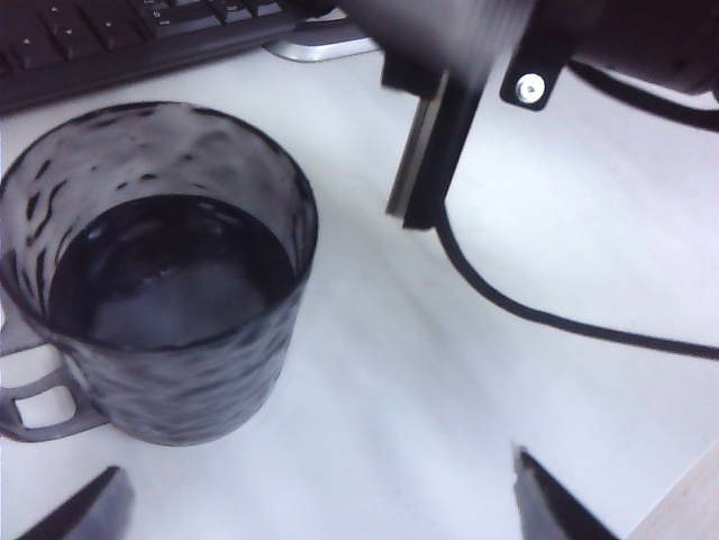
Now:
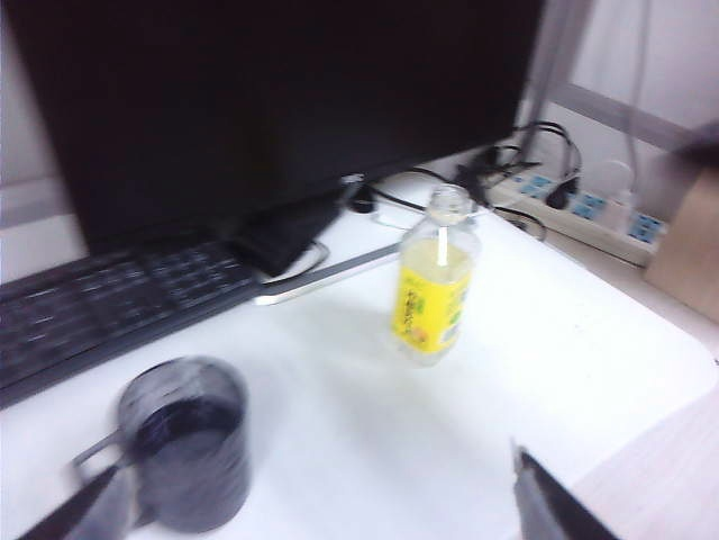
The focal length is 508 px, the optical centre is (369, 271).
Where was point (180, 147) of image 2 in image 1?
out of view
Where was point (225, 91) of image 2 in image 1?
out of view
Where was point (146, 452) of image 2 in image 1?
[87, 293]
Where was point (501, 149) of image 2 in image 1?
out of view
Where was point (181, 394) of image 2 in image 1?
[155, 188]
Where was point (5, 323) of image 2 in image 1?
out of view
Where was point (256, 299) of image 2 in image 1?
[284, 47]
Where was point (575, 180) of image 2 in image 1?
out of view
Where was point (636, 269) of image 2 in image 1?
out of view
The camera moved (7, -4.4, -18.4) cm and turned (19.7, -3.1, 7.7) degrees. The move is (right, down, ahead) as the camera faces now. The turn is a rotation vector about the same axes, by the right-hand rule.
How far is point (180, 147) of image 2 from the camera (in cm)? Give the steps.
Match in image 1: out of view, so can't triangulate
Depth: about 41.8 cm
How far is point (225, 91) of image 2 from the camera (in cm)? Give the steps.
Match in image 1: out of view, so can't triangulate
Depth: about 41.0 cm
